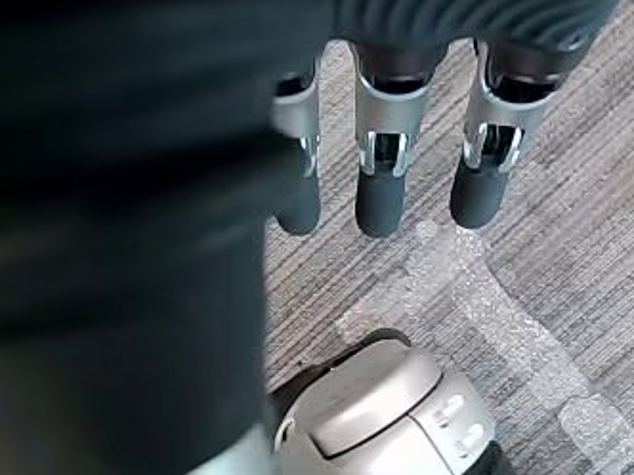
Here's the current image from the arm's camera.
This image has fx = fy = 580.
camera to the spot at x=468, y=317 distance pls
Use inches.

Roughly 24.6 inches from the viewpoint.

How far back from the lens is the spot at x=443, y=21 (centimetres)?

I'd estimate 9.1 centimetres.

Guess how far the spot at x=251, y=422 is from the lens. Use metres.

That's 0.069 metres.

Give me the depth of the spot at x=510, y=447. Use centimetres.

It's 60.0 centimetres away.

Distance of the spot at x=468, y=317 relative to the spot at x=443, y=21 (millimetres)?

Roughly 566 millimetres in a straight line.

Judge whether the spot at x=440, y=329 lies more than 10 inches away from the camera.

Yes.

